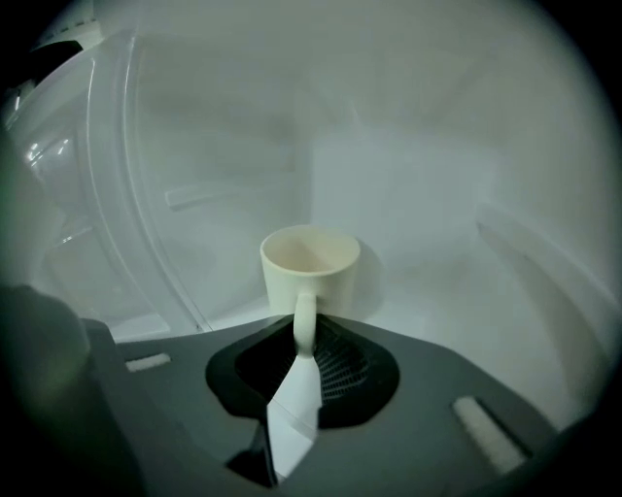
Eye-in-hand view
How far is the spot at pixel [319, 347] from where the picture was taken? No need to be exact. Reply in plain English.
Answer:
93 mm, roughly.
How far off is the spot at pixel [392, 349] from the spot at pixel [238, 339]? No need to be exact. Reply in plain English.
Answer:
Approximately 77 mm.
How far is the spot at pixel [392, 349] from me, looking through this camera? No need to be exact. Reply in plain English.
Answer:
I'd estimate 56 mm.
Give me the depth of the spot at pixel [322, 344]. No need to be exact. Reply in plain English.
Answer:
Around 90 mm.
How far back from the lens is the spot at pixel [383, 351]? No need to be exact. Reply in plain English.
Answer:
The camera is 55 mm from the spot at pixel [383, 351].
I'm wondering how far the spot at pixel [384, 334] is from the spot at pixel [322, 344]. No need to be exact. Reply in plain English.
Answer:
approx 43 mm
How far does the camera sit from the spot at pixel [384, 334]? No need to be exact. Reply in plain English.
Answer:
The depth is 70 mm.
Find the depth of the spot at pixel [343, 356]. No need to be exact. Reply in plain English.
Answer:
I'd say 67 mm.
